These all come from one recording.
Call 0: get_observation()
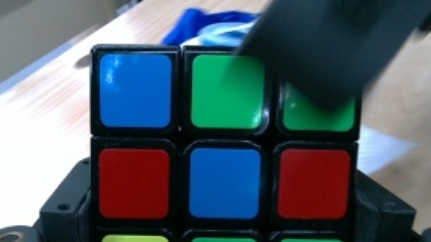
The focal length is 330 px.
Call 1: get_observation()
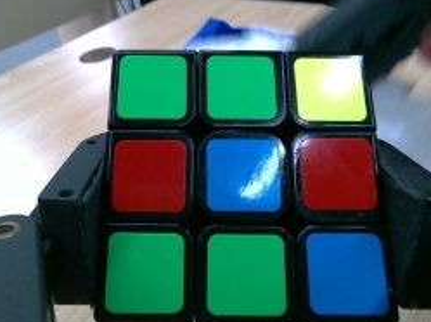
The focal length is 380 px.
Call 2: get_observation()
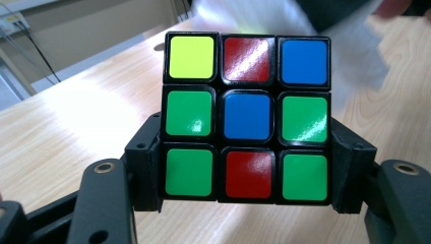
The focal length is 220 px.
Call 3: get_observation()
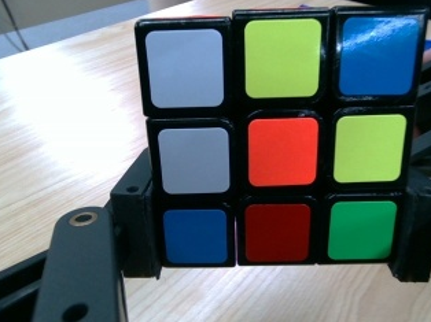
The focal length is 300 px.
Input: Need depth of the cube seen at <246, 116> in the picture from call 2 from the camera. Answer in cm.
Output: It's about 8 centimeters away.
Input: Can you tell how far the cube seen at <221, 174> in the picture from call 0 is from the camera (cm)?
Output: I'd say 8 centimeters.
